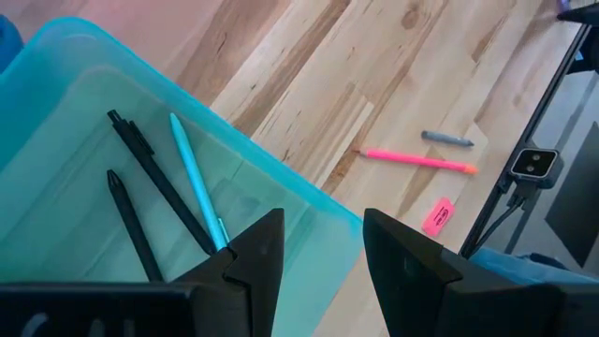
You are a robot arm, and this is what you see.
Question: up or down, end-effector frame, gripper line to the black pen at (125, 127), how far
Answer: Up 0.8 centimetres

Question: Are my finger tips less than 9 centimetres off from the light blue pen at (215, 224)?
Answer: No

Question: On which side, left or right, of the fingers is the black pen at (125, 127)?
Answer: Left

Question: What's the approach distance from the fingertips to the black pen at (125, 127)?
Answer: 13.0 centimetres

